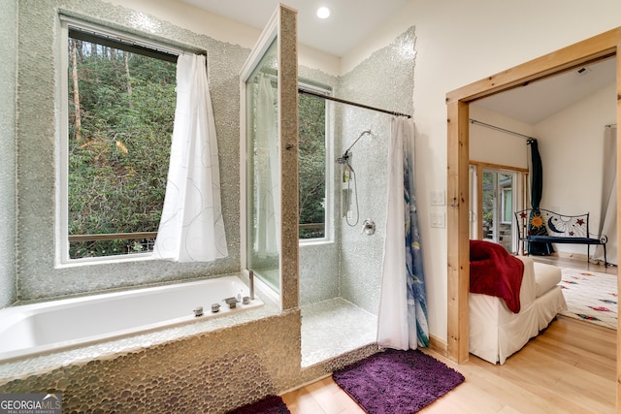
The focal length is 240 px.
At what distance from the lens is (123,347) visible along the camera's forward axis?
3.91 ft

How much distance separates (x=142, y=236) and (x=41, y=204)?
0.64m

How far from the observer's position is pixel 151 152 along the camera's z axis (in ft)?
6.90

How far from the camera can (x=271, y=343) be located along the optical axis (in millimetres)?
1488

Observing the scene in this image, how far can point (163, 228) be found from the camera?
2.00m

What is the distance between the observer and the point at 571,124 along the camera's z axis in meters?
4.52

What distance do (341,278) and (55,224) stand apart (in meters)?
2.61

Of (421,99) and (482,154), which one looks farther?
(482,154)

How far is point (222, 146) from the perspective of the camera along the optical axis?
7.41 ft

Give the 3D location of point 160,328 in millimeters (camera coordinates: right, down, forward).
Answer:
(-827, 669, 1336)

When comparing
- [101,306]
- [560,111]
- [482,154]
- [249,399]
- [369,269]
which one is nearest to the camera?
[249,399]

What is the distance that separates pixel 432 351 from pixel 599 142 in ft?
17.0

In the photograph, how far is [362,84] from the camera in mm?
2625

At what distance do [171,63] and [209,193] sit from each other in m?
1.26

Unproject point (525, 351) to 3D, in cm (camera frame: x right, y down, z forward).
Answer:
(172, 116, 194)

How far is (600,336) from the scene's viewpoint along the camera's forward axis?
2.10 meters

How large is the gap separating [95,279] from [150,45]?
6.50 feet

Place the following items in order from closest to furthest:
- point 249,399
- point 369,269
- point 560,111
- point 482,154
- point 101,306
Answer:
point 249,399 < point 101,306 < point 369,269 < point 482,154 < point 560,111

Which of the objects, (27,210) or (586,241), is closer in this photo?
(27,210)

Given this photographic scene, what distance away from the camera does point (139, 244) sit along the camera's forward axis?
6.79 feet

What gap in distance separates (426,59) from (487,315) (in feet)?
6.84

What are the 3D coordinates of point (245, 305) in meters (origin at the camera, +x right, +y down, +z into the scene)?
(-0.43, 0.64, 1.58)

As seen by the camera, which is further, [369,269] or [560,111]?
[560,111]
